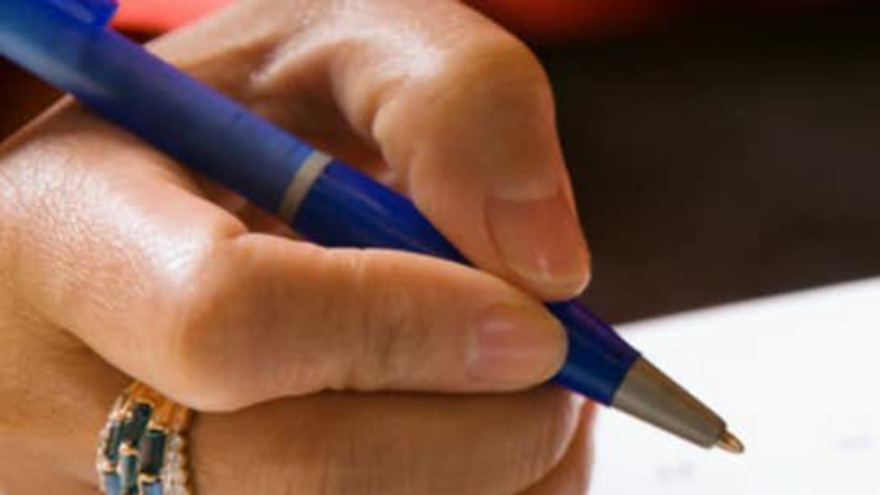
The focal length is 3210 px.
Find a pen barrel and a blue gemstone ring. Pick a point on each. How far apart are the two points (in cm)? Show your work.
Pen barrel: pixel (413, 232), depth: about 38.6 cm
Blue gemstone ring: pixel (152, 471), depth: about 38.4 cm
Gap in the image plane: about 4.2 cm
Depth gap = 38.6 - 38.4 = 0.2 cm
Distance = sqrt(gap in the image plane^2 + depth gap^2) = sqrt(4.2^2 + 0.2^2) = 4.2 cm
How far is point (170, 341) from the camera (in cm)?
36.5
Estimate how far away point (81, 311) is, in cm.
37.8
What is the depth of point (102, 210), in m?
0.379
